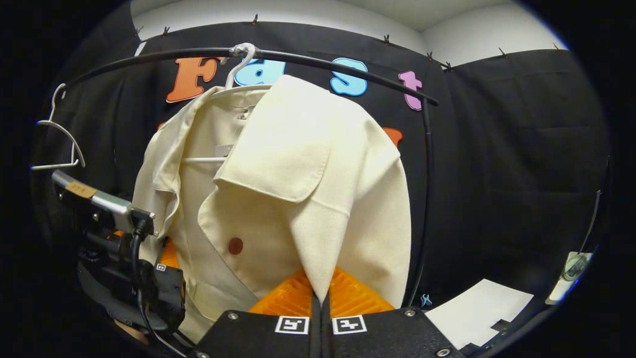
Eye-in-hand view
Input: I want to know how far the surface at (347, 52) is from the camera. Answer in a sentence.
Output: The surface at (347, 52) sits 82.8 centimetres from the camera.
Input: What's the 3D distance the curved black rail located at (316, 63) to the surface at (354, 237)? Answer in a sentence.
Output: The actual distance between the curved black rail located at (316, 63) and the surface at (354, 237) is close to 30.0 centimetres.
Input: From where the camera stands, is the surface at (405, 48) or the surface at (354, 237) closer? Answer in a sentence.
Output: Out of the surface at (405, 48) and the surface at (354, 237), closest to the camera is the surface at (354, 237).
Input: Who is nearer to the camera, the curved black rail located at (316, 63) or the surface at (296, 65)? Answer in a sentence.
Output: Looking at the curved black rail located at (316, 63) and the surface at (296, 65), the camera sits closer to the curved black rail located at (316, 63).
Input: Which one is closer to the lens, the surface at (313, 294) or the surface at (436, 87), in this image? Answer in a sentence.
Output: Of the surface at (313, 294) and the surface at (436, 87), the one in front from the camera's view is the surface at (313, 294).
